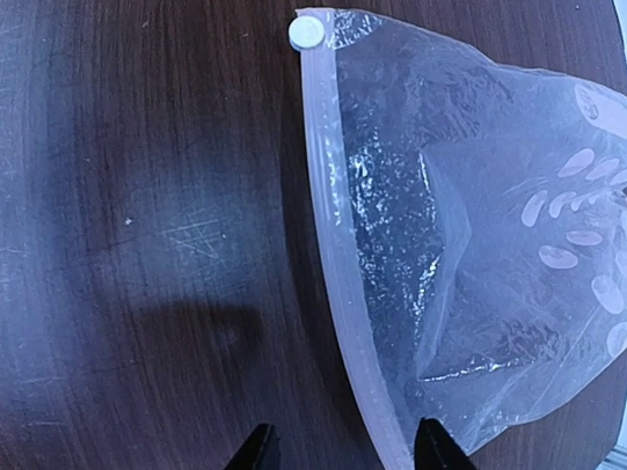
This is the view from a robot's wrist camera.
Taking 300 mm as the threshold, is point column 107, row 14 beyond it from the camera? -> No
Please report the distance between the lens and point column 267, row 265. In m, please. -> 0.177 m
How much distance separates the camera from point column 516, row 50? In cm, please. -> 24.5 cm
